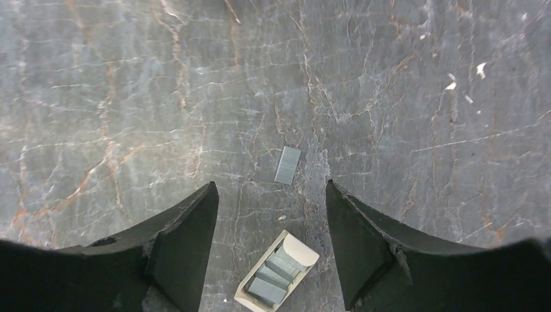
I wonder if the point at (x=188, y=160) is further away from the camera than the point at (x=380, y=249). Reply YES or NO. YES.
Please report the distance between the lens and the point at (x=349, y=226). Around 10.0 cm.
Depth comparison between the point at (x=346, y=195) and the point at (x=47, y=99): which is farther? The point at (x=47, y=99).
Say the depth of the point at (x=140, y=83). Around 18.8 cm.
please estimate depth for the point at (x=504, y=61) Around 20.5 cm.
